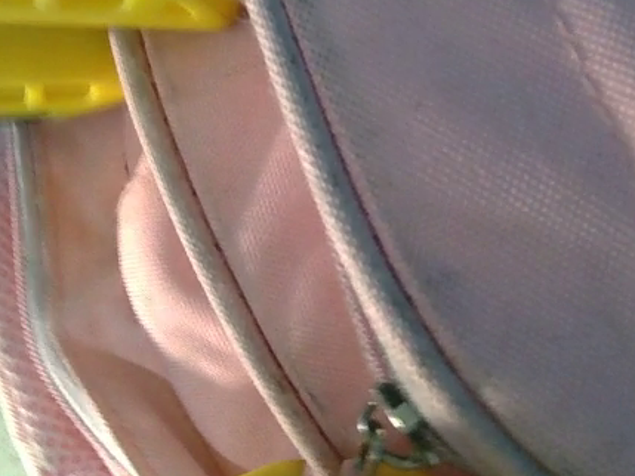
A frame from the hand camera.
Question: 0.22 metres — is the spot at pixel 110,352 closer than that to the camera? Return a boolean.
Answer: true

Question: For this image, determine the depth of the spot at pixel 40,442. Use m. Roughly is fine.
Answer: 0.12

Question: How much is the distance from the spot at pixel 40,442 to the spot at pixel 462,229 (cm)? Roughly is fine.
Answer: 10

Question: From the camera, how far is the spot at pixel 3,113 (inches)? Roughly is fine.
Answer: 5

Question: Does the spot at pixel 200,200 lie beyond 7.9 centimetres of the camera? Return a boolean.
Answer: true

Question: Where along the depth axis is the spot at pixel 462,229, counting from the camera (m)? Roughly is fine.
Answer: 0.07

